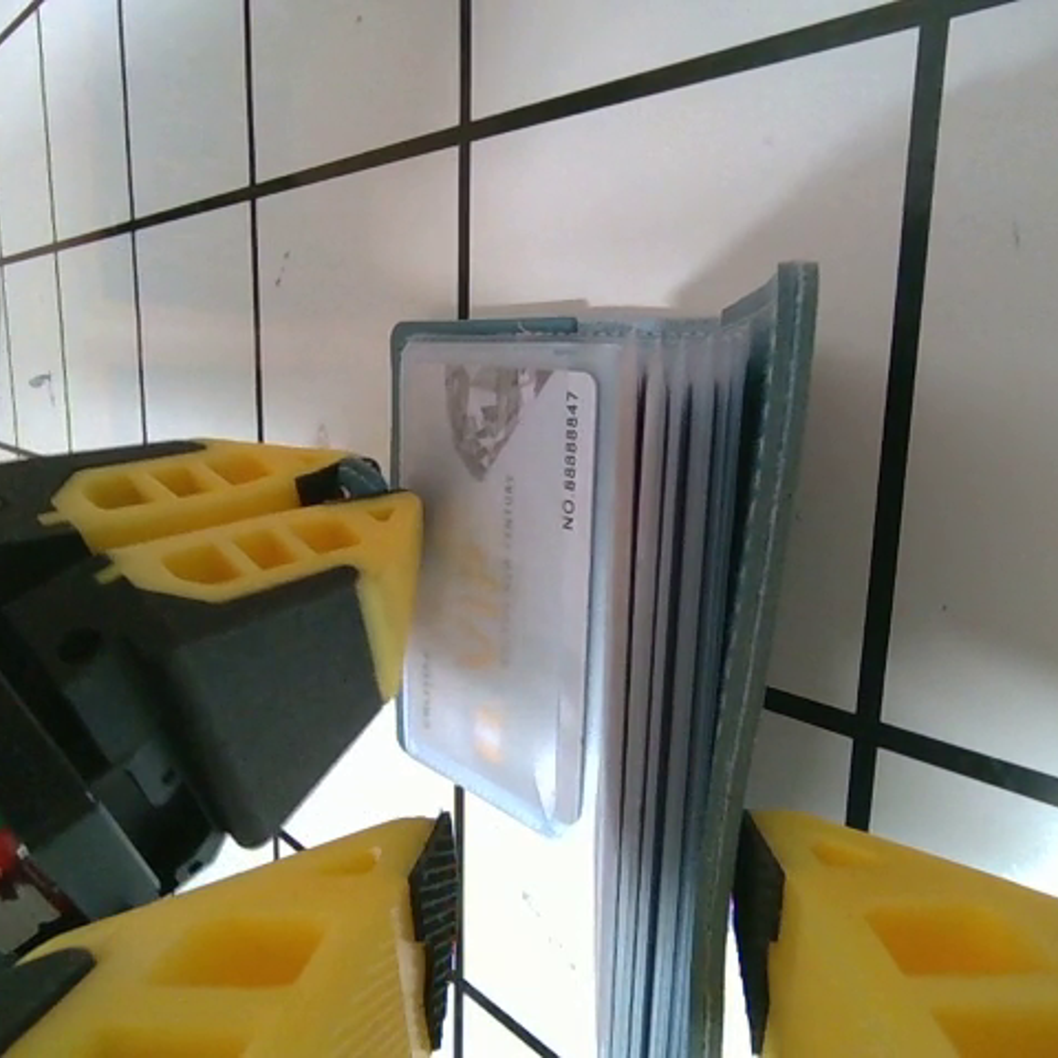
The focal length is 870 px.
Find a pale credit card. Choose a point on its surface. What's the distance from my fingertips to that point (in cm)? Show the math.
Where the fingertips would meet: at (593, 859), depth: about 9.3 cm
Pale credit card: at (494, 435), depth: about 16.9 cm
Forward = object depth - fingertip depth = 16.9 - 9.3 = 7.6 cm
Right of the fingertips: about -1.8 cm
Down from the fingertips: about -5.4 cm
Total distance = sqrt(forward^2 + right^2 + down^2) = sqrt(7.6^2 + (-1.8)^2 + (-5.4)^2) = 9.5 cm
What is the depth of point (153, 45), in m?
0.29
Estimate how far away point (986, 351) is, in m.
0.11
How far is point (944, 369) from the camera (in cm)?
11.7
